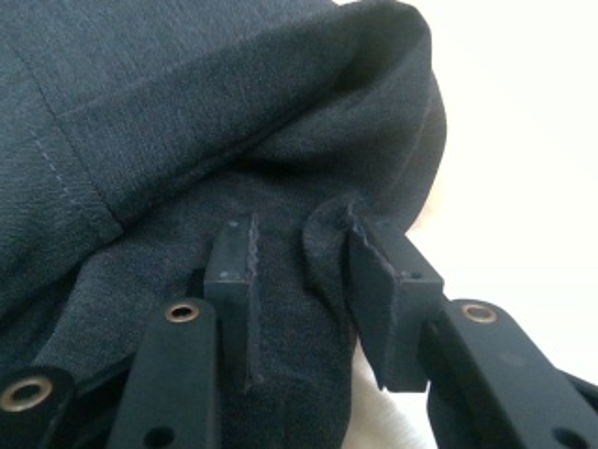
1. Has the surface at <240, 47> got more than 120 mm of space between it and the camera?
no
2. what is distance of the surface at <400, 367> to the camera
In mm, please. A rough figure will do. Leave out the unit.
77
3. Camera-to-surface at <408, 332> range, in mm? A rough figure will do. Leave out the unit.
75
